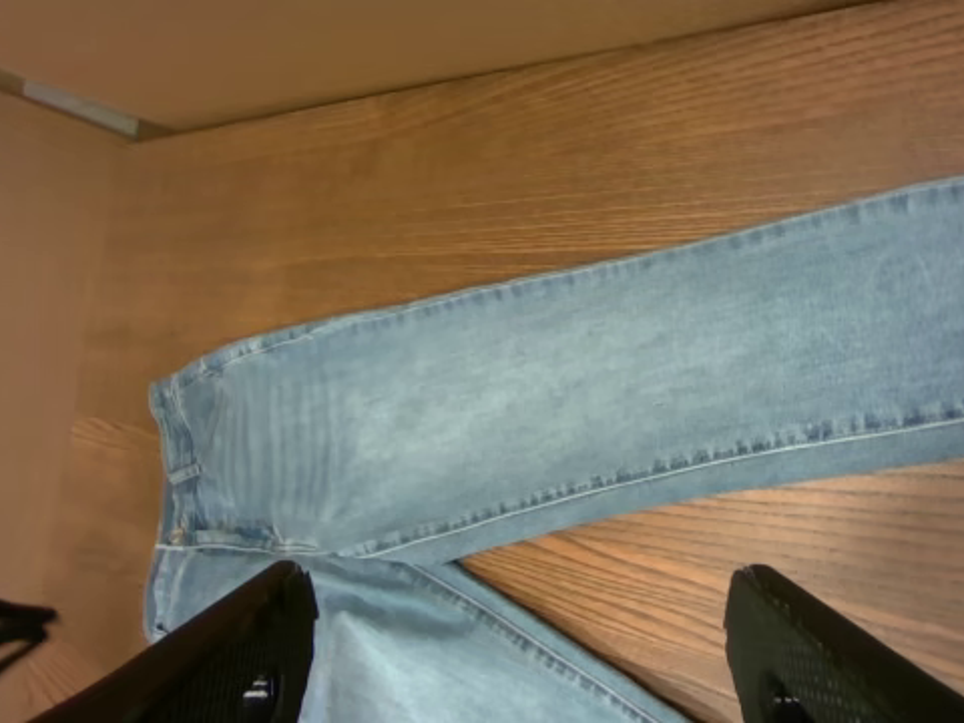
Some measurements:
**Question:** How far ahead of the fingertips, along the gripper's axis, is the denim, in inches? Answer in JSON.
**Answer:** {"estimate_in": 11.0}

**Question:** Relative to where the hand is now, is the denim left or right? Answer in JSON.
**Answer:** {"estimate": "right"}

